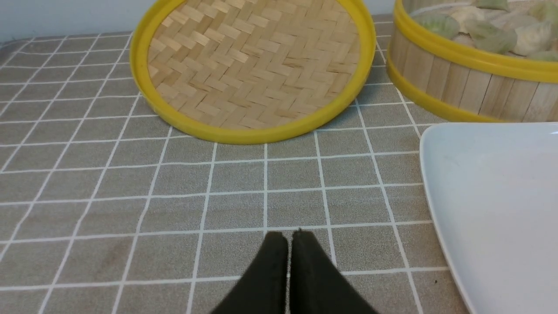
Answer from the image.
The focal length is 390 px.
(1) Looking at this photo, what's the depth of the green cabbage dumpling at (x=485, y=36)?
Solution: 425 millimetres.
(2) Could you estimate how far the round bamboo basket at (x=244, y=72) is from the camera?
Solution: 437 millimetres.
